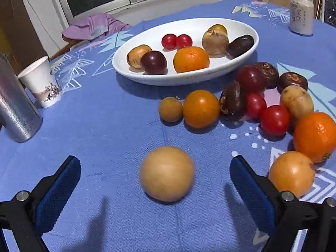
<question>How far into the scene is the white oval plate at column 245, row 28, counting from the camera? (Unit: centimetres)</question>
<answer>28.7 centimetres.</answer>
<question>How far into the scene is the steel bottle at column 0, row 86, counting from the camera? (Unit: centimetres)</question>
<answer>20.2 centimetres.</answer>
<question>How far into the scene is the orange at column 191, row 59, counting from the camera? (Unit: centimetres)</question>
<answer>21.4 centimetres.</answer>
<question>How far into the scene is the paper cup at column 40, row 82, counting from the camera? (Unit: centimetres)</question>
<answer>28.7 centimetres.</answer>
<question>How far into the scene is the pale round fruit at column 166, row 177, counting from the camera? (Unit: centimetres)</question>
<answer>11.9 centimetres.</answer>
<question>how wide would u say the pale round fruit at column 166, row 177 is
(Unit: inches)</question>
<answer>1.6 inches.</answer>
